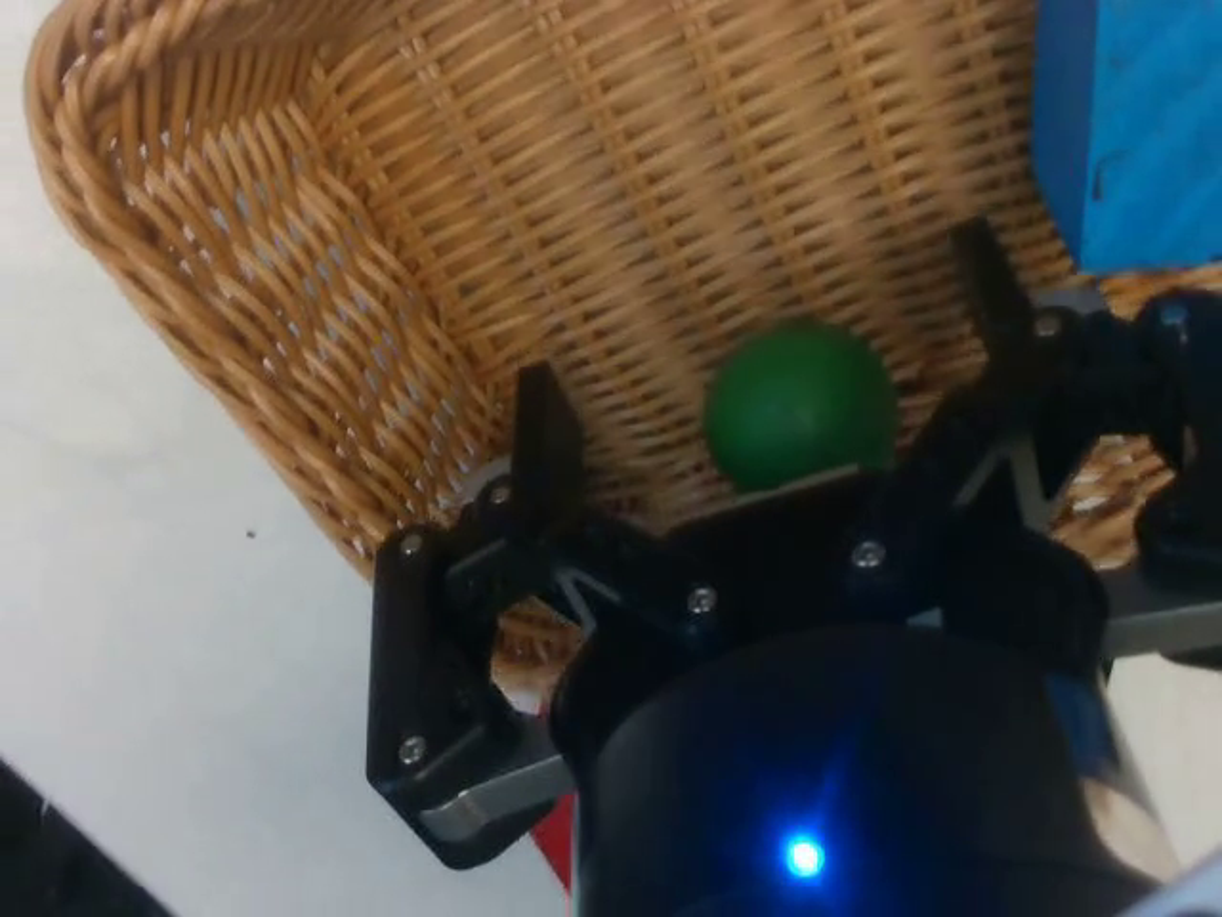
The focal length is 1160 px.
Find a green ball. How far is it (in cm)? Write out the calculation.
Position in the image: (797, 404)
Edges: (703, 420), (890, 382)
Span in pixels = √((890 - 703)² + (420 - 382)²) = 191 px
Actual span ≈ 4.2 cm
Distance from the camera = focal length · actual span / span in pixels = 1160 · 4.2 / 191 = 25.5 cm
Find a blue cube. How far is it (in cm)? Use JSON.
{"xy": [1127, 127], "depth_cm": 19.0}
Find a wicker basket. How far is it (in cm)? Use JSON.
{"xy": [231, 287], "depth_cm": 24.4}
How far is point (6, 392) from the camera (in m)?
0.336
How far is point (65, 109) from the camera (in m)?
0.214
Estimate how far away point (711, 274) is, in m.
0.271
